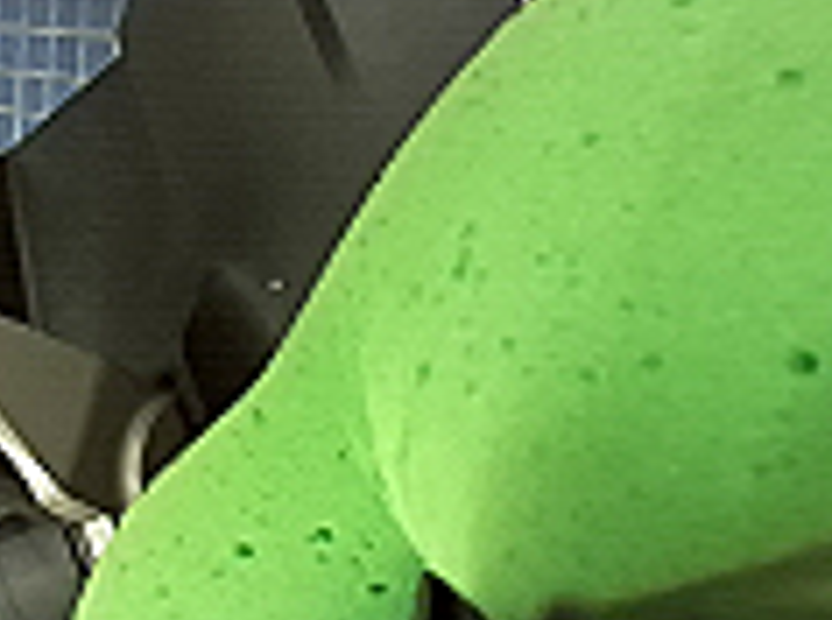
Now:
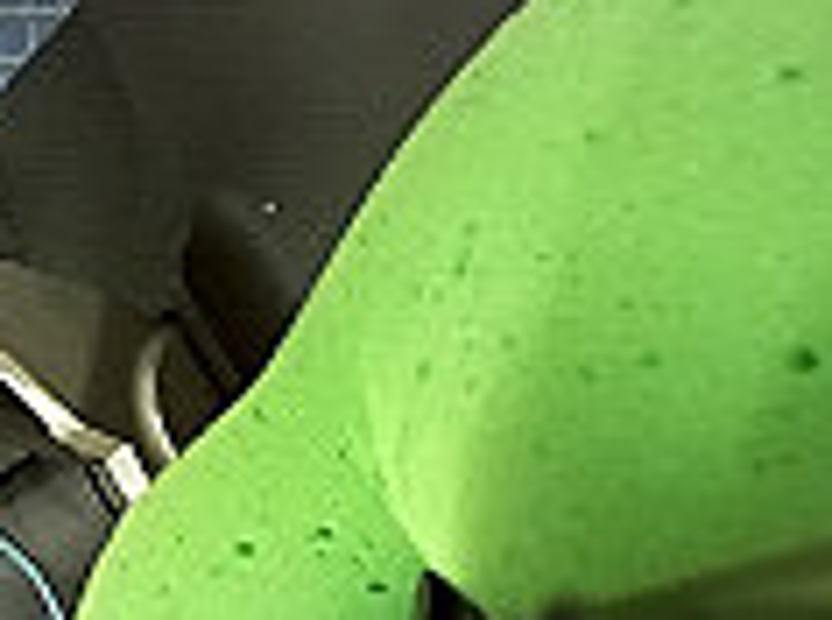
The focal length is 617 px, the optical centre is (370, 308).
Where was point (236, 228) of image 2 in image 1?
[240, 298]
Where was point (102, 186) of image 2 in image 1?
[123, 231]
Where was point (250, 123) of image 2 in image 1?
[265, 198]
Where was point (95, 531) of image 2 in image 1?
[66, 588]
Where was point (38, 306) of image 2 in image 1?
[38, 370]
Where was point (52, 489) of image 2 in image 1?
[30, 538]
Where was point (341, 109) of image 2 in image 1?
[352, 198]
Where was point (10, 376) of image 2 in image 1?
[2, 439]
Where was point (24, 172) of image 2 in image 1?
[53, 206]
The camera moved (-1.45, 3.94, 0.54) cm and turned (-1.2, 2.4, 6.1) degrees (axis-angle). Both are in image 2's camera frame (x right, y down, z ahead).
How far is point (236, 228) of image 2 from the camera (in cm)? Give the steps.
Same point in image 1: (240, 298)
Lens distortion: small
Without the rotation = (240, 298) rotated by (1.2, -2.4, -6.1) degrees = (212, 300)
Parallax in y = 300 - 228 = 72 px
Pixels from centre = 300 - 308 = -8 px
Depth = (focal length * move down - pixels from centre * move ahead) / parallax = (617 * 3.94 - (-8) * 0.54) / 72 = (2430.98 - (-4.32)) / 72 = 2435.3 / 72 = 33.8 cm
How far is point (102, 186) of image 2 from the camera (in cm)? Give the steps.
Same point in image 1: (123, 231)
Lens distortion: small
Without the rotation = (123, 231) rotated by (1.2, -2.4, -6.1) degrees = (84, 245)
Parallax in y = 245 - 186 = 59 px
Pixels from centre = 245 - 308 = -63 px
Depth = (focal length * move down - pixels from centre * move ahead) / parallax = (617 * 3.94 - (-63) * 0.54) / 59 = (2430.98 - (-34.02)) / 59 = 2465 / 59 = 41.8 cm
